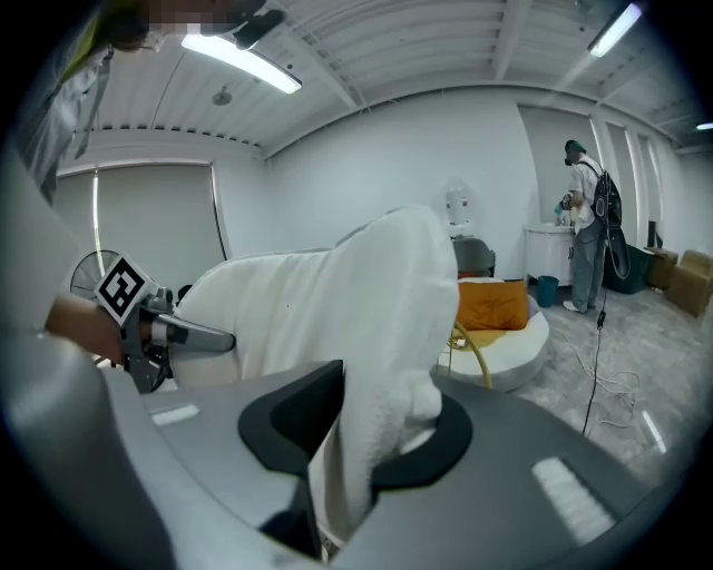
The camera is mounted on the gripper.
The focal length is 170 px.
What is the depth value of the spot at <217, 207>? No need to be exact.
=> 2.0 meters
What is the depth value of the spot at <342, 231>? No need to be exact.
=> 2.5 meters
What is the depth value of the spot at <272, 196>? No need to be exact.
=> 2.8 meters
What is the depth value of the spot at <235, 180>? No need to be exact.
=> 2.1 meters
What is the depth value of the spot at <465, 281>? No need to be exact.
=> 1.2 meters
What is the depth value of the spot at <333, 228>? No need to be exact.
=> 2.6 meters
What is the depth value of the spot at <293, 198>? No need to be exact.
=> 2.7 meters
